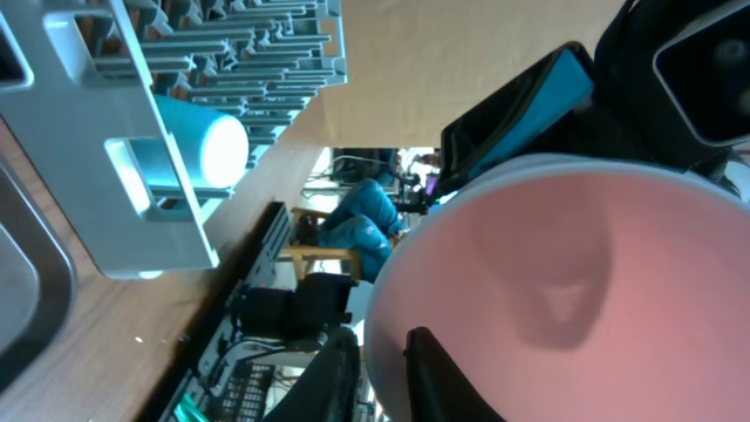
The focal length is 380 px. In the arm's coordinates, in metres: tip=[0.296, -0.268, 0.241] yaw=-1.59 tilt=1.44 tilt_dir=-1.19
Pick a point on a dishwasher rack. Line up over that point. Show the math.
Dishwasher rack: at (72, 33)
Spot straight below the gripper: (372, 346)
Offset right in the picture ≈ 0.095 m (measured in the arm's xy plane; from this camera angle, the point appears left of the landing spot)
Offset up in the picture ≈ 0.124 m
Picture right, in the arm's axes = (cos(yaw), sin(yaw)) = (cos(-1.59), sin(-1.59)) = (-0.019, -1.000)
Picture up, in the arm's axes = (-sin(yaw), cos(yaw)) = (1.000, -0.019)
Move = offset right × picture right + offset up × picture up = 0.095 × (-0.019, -1.000) + 0.124 × (1.000, -0.019) = (0.122, -0.097) m
Goal = tip + move = (0.296, -0.268) + (0.122, -0.097) = (0.418, -0.365) m
Length of the move = √(0.122² + (-0.097)²) = 0.156 m
Lined up before moving (within 0.02 m)? 0.156 ≥ 0.02, so no
